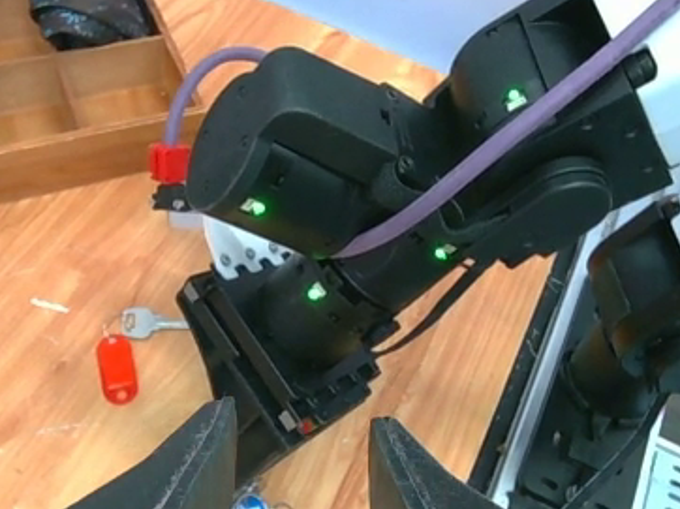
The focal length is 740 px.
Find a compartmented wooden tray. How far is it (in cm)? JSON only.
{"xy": [77, 98], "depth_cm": 57.8}
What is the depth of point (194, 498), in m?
0.10
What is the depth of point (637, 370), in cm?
40.7
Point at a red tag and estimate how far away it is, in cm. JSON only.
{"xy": [115, 361], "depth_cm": 46.6}
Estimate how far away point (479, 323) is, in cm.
52.2
